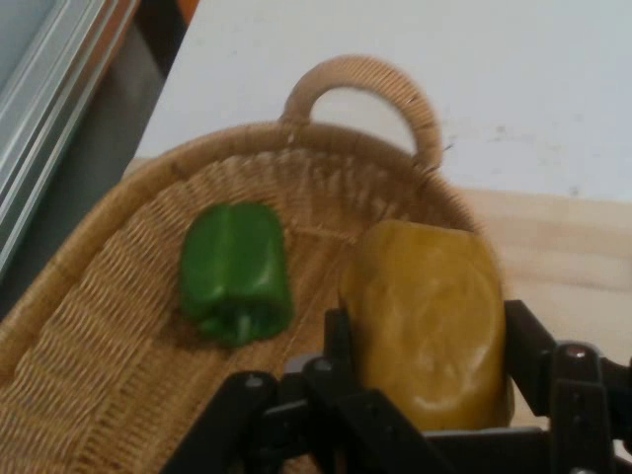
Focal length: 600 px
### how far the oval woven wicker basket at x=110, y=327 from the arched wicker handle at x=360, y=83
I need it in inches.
8.5 inches

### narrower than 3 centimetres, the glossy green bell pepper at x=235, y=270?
No

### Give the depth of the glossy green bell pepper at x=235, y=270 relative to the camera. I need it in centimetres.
34.5 centimetres

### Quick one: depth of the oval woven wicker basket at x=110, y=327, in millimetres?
380 millimetres

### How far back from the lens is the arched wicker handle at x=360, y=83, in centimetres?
34.8 centimetres

